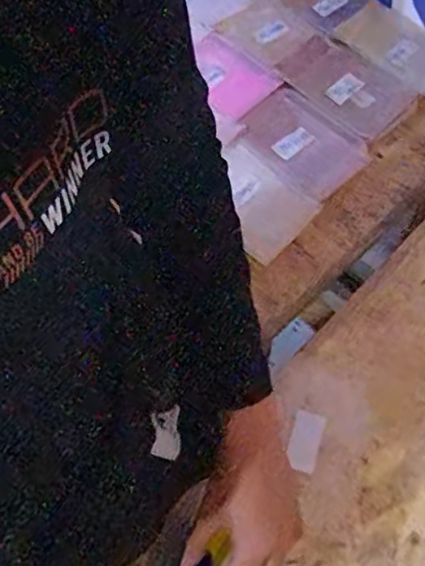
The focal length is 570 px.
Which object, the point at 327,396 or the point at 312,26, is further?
the point at 312,26

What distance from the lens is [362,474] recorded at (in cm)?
66.1

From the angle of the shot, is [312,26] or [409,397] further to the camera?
[312,26]

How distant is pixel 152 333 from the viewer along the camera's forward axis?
486mm

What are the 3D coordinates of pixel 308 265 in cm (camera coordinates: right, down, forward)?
(12.9, -2.6, 76.8)

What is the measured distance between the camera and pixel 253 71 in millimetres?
862

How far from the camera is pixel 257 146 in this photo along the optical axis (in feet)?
2.68

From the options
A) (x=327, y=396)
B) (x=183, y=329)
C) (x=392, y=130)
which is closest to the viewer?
(x=183, y=329)

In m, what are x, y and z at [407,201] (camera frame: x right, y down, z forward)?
(0.283, -0.119, 0.817)

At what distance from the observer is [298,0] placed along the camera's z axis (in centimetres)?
97.2

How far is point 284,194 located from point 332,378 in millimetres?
251

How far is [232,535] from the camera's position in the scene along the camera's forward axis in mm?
475

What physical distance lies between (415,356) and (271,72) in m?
0.47

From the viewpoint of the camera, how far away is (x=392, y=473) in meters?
0.66

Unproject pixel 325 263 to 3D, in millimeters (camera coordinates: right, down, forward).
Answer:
(152, -28, 771)

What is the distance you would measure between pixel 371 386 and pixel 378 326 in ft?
0.25

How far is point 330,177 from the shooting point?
31.00 inches

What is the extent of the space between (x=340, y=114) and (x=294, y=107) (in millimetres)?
70

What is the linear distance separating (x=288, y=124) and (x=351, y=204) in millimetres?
152

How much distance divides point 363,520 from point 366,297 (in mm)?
259

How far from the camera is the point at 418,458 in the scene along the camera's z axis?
2.181 feet

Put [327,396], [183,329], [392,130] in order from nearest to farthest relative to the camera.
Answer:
1. [183,329]
2. [327,396]
3. [392,130]

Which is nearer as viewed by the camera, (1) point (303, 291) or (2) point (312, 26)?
(1) point (303, 291)
